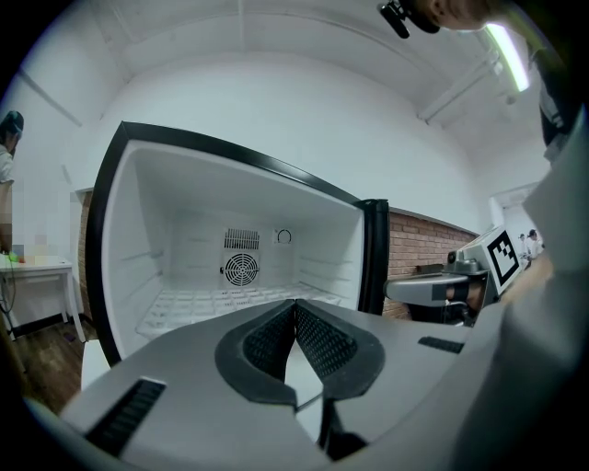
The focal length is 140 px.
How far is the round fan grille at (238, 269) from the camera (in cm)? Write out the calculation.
Actual size ≈ 8.1 cm
Endpoints: (225, 269), (258, 269)
Apparent size = 258 - 225 = 33 px
Distance from the camera = focal length · actual size / apparent size = 140 · 8.1 / 33 = 34.4 cm
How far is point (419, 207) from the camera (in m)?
0.88
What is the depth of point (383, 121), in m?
0.88
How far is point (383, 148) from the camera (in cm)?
84.7
